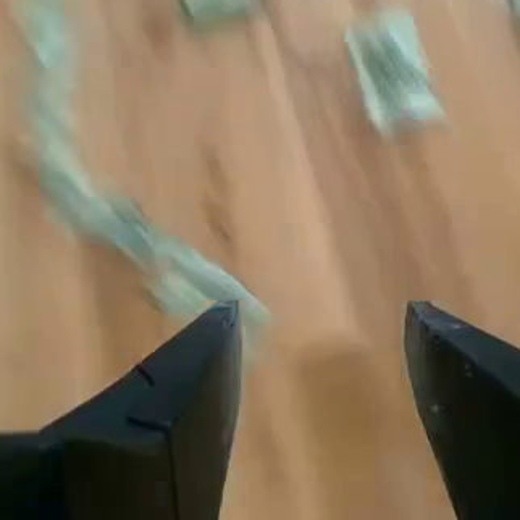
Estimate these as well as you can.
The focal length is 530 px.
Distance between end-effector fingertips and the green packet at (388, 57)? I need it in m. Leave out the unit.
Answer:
0.179
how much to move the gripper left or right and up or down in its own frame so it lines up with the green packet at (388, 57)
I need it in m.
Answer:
right: 0.042, then up: 0.045
